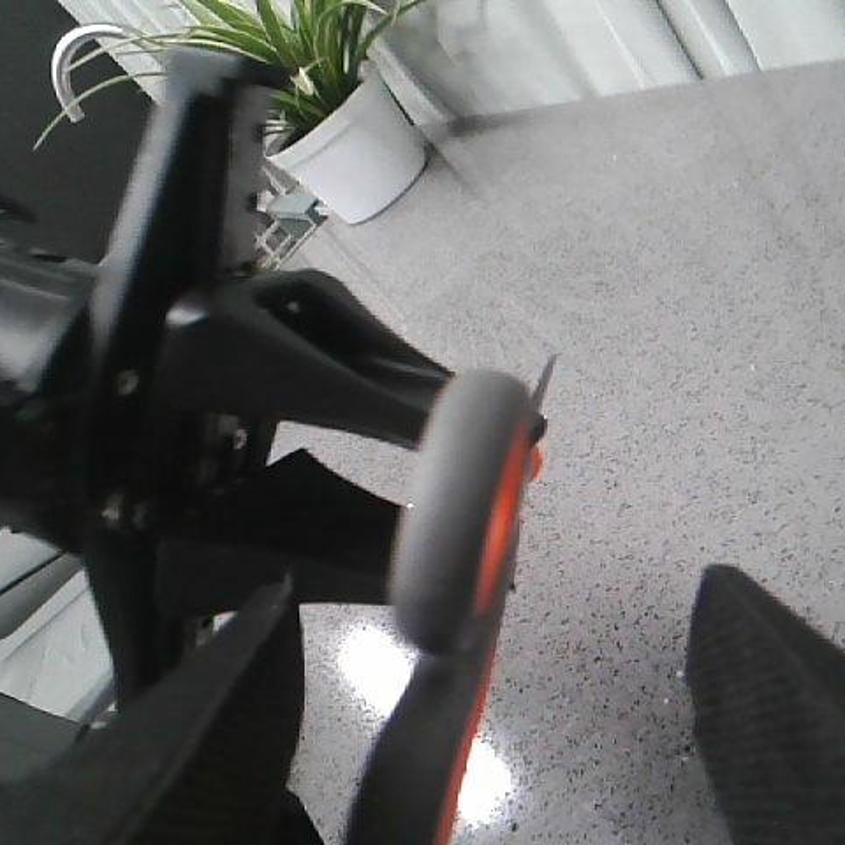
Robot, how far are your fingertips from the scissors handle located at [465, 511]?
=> 1.9 centimetres
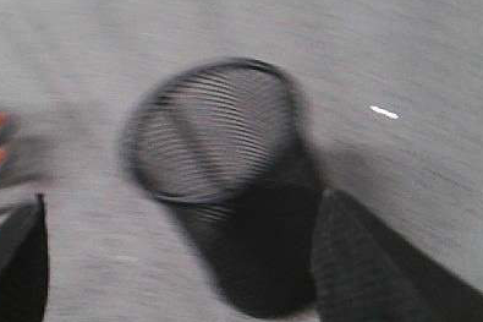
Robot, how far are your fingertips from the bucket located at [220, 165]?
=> 22.0 centimetres
